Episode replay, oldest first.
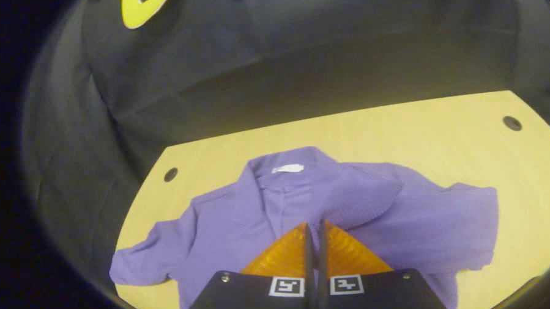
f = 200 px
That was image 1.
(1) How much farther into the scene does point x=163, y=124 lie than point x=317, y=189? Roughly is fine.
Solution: 347 millimeters
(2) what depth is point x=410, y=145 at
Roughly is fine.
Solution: 288 millimeters
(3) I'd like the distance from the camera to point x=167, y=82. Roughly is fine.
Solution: 480 millimeters
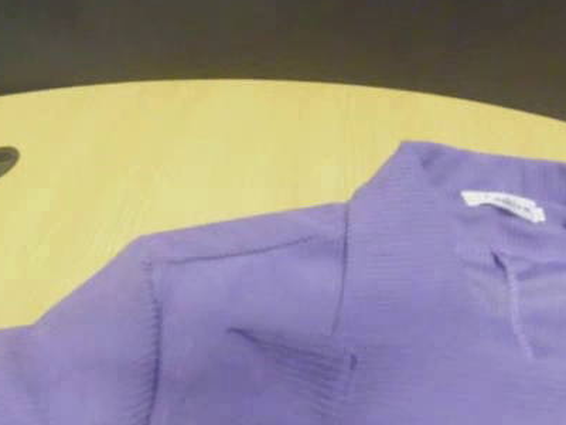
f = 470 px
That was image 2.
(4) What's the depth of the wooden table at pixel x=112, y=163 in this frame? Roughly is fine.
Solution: 298 millimeters
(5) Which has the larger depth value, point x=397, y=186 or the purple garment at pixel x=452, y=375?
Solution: point x=397, y=186
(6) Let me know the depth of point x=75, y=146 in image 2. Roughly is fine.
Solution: 319 millimeters
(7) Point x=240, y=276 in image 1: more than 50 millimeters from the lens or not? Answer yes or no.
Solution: yes
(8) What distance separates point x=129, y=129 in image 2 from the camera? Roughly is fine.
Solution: 337 millimeters
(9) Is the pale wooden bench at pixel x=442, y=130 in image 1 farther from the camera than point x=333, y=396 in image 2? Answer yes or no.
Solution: yes
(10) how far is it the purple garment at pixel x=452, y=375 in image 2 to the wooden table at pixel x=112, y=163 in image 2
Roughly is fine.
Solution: 253 millimeters
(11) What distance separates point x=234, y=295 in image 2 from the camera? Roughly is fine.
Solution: 197 millimeters
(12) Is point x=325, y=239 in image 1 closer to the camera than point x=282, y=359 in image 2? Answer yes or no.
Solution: yes
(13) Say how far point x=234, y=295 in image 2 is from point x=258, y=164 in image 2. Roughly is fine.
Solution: 124 millimeters
